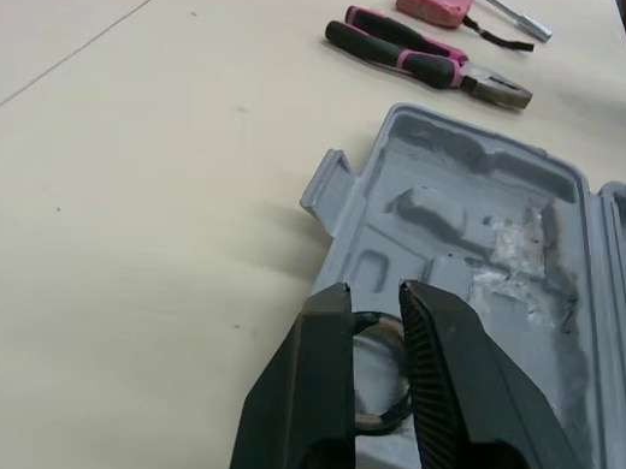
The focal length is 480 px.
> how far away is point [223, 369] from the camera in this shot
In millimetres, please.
approx. 180 mm
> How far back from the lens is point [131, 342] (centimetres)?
approx. 18.3 cm
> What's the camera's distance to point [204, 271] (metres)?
approx. 0.208 m
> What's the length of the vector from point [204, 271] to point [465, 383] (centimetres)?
approx. 15.9 cm
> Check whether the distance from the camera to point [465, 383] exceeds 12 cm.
nope
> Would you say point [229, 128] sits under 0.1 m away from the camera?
nope
